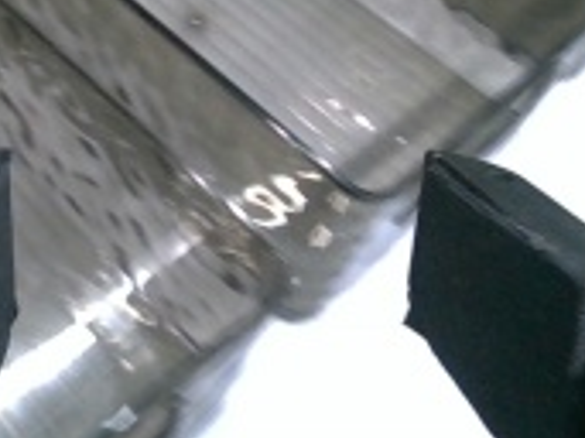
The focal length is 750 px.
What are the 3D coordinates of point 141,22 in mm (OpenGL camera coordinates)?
(-45, 59, -215)

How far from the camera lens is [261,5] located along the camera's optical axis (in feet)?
1.119

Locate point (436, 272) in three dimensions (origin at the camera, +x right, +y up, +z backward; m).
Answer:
(0.017, -0.006, -0.100)

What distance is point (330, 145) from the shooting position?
0.999ft

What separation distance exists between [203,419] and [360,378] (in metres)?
0.054

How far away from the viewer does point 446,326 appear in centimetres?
9.9

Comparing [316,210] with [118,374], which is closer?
[316,210]

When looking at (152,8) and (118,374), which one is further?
(152,8)

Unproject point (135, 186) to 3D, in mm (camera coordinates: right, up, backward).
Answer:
(-45, 9, -210)

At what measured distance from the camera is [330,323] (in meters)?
0.262

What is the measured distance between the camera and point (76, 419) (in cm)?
22.0

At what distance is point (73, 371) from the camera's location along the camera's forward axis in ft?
0.745

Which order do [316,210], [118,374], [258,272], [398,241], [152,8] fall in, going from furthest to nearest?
[152,8] → [398,241] → [118,374] → [316,210] → [258,272]

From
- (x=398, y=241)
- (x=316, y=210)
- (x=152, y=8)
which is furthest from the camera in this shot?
(x=152, y=8)

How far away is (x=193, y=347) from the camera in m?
0.243

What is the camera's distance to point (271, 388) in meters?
0.244

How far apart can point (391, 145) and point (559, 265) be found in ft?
0.777

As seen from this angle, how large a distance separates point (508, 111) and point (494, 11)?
10.2cm

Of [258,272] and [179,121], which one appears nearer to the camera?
[258,272]

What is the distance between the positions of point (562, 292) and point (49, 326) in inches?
7.38

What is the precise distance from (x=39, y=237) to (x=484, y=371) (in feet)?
0.620

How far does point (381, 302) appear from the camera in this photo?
0.272 meters

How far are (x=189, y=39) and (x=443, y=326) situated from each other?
0.808 feet
